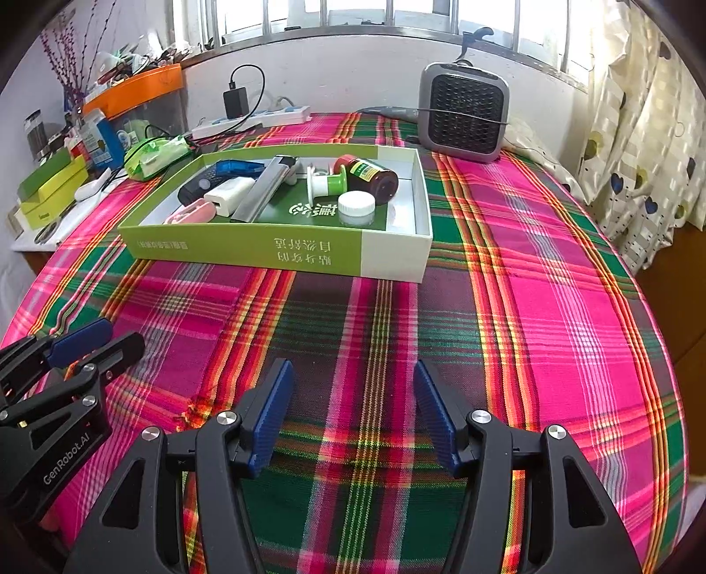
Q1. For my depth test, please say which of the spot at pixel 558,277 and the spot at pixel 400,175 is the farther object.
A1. The spot at pixel 400,175.

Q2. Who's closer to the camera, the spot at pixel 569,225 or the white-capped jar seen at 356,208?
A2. The white-capped jar seen at 356,208.

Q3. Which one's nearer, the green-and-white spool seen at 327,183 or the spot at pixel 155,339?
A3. The spot at pixel 155,339.

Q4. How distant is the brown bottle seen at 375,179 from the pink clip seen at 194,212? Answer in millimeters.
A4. 147 mm.

